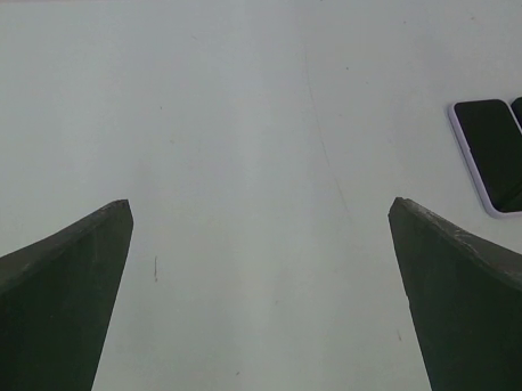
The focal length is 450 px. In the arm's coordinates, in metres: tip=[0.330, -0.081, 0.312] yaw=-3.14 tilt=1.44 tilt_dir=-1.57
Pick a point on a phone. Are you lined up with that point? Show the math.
Phone: at (506, 172)
Where the gripper would land if it went straight down: (255, 340)
Offset right in the image: about 0.278 m
Offset up in the image: about 0.172 m
Image right, in the arm's axes = (cos(yaw), sin(yaw)) = (cos(-3.14), sin(-3.14)) = (-1.000, -0.002)
Image up, in the arm's axes = (-sin(yaw), cos(yaw)) = (0.002, -1.000)
Move = offset right * image right + offset up * image up = 0.278 * (-1.000, -0.002) + 0.172 * (0.002, -1.000) = (-0.278, -0.173) m
Goal = tip + move = (0.330, -0.081) + (-0.278, -0.173) = (0.052, -0.254) m
Distance to move = sqrt((-0.278)^2 + (-0.173)^2) = 0.327 m
Lined up (within 0.02 m)? 0.327 >= 0.02, so no
